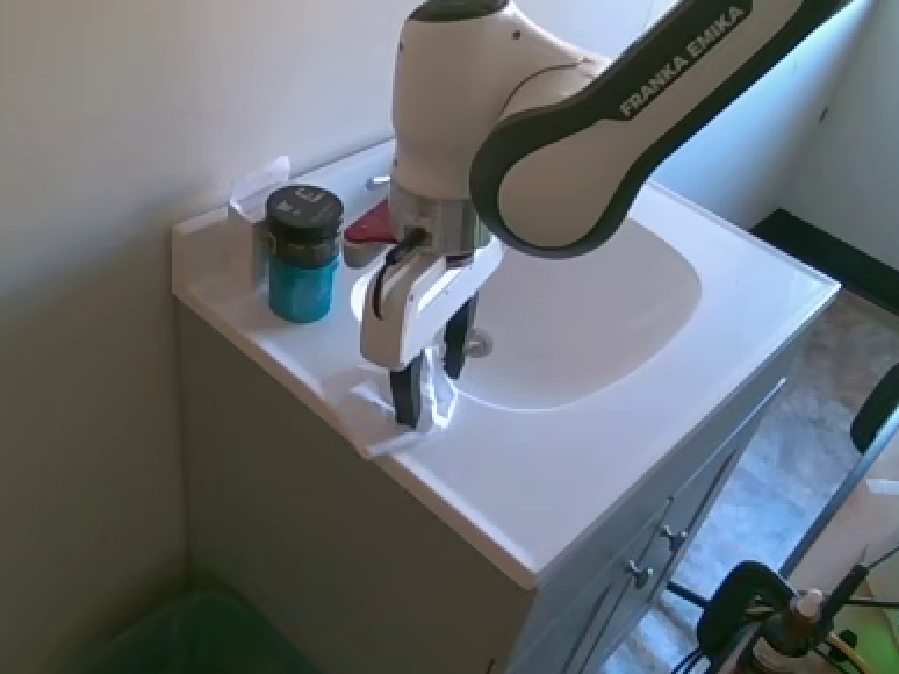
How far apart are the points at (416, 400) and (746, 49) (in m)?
0.388
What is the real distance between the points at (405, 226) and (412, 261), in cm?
2.8
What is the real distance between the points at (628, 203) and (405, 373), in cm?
26.0
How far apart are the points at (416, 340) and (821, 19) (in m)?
0.352
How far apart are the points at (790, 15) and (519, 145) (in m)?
0.162
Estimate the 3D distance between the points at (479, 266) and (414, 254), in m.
0.109
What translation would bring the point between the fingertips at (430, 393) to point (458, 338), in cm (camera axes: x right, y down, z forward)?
2.6, -5.1, 0.2
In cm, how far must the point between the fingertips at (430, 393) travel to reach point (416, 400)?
5.7
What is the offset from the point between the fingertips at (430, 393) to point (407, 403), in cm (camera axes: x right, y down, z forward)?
-2.1, 0.6, -5.5
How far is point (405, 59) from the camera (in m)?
0.636
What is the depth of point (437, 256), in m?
0.708
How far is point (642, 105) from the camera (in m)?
0.530
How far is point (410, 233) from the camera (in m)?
0.701
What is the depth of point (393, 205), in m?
0.706
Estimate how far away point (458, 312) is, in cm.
82.7
